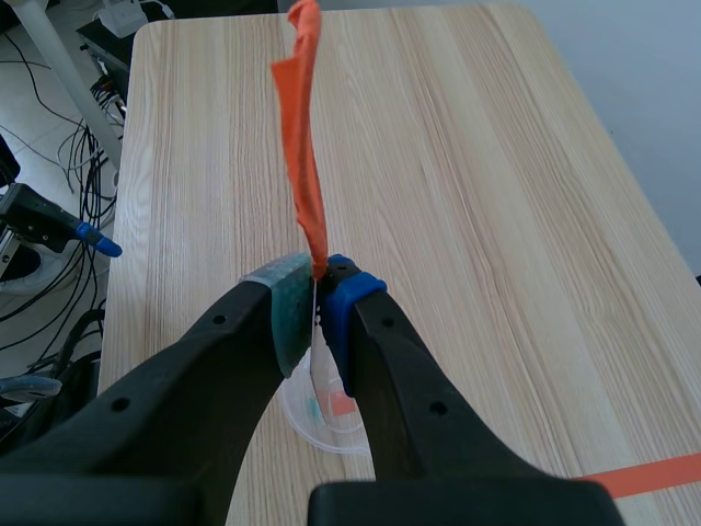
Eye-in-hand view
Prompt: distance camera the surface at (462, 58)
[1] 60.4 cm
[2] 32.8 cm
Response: [1]

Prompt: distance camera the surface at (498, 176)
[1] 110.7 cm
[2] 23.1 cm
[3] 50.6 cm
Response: [3]

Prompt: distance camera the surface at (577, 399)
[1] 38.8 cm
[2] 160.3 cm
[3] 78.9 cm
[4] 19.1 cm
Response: [1]

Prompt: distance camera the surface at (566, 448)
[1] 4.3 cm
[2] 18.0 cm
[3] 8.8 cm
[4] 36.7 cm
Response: [4]

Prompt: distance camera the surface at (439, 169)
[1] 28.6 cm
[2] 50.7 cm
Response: [2]

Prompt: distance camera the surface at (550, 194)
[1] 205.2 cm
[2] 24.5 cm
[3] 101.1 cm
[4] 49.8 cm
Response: [4]

